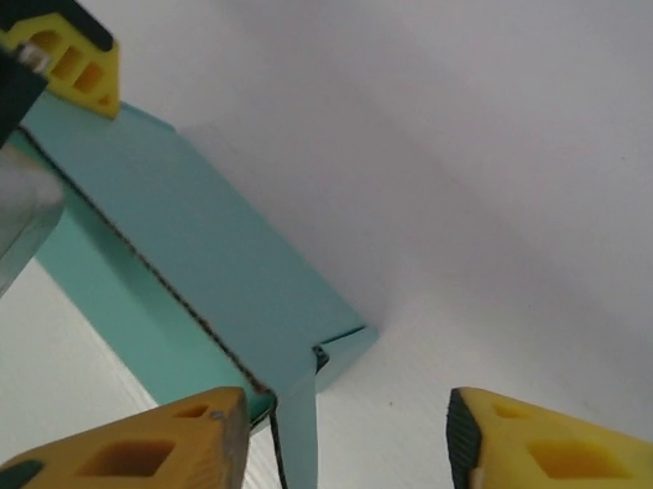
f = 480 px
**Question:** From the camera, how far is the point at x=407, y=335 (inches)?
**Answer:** 8.8

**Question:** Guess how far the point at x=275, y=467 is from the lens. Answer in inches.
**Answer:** 8.9

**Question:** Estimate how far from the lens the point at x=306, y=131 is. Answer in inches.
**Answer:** 9.8

